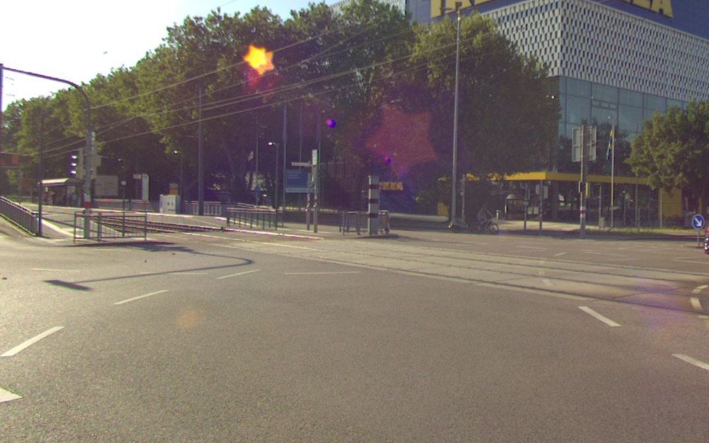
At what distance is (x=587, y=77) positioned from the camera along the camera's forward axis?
68877mm

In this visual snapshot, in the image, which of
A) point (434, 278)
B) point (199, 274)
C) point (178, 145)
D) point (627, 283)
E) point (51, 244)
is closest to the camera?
point (627, 283)

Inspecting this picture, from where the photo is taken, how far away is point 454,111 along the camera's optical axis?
4933 centimetres

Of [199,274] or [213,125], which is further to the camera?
[213,125]

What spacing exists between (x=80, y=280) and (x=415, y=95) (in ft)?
139

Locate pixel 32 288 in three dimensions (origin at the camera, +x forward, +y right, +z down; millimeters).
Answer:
(12214, -5437, 1100)

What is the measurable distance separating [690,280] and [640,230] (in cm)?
4664

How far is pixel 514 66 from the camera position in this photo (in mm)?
48791

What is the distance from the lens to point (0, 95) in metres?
40.9

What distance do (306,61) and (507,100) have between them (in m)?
21.7

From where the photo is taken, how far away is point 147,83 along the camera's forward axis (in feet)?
257

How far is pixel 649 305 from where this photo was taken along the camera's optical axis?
29.7 ft

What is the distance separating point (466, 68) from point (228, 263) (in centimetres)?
3795

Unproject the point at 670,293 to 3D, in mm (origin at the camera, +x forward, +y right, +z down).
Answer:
(10413, 5233, 1171)

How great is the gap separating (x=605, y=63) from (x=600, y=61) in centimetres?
90

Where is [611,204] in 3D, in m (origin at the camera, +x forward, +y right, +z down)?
(60.31, 24.52, -1.46)

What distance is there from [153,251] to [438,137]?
30978 mm

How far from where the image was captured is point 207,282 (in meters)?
12.7

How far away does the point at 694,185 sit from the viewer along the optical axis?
54.2 m

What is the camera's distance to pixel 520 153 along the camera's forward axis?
5172 centimetres

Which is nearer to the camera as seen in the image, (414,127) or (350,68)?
(414,127)

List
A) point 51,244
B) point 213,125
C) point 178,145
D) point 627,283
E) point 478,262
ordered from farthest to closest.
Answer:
point 178,145, point 213,125, point 51,244, point 478,262, point 627,283

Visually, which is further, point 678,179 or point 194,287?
point 678,179
